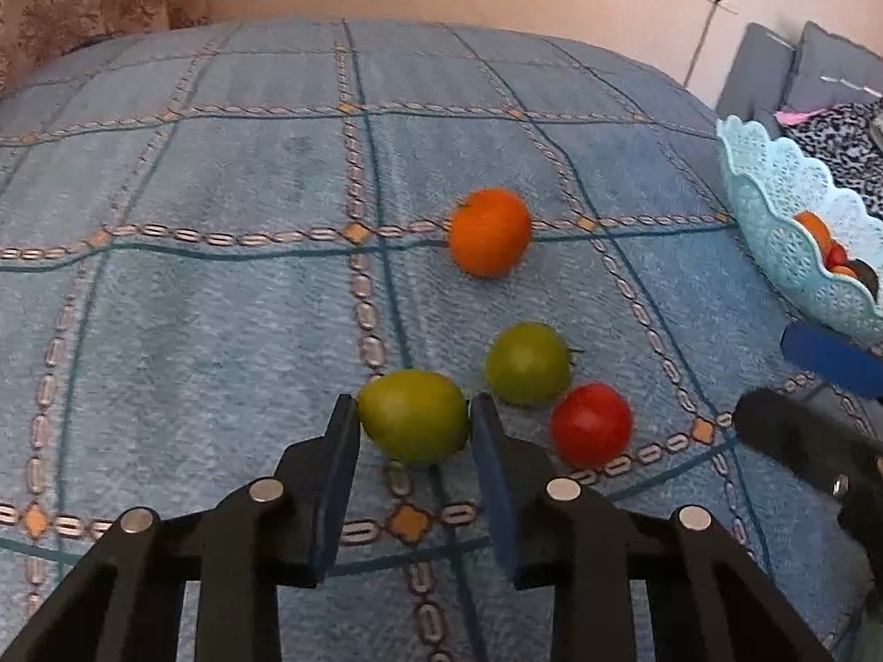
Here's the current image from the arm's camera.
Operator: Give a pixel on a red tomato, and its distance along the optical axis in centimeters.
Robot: (592, 425), 12.8 centimetres
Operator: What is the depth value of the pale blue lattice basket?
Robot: Around 17.8 centimetres.
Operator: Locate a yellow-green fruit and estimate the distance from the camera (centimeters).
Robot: (414, 416), 11.4 centimetres
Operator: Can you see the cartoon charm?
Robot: No.
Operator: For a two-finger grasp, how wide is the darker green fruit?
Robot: Around 3.1 centimetres.
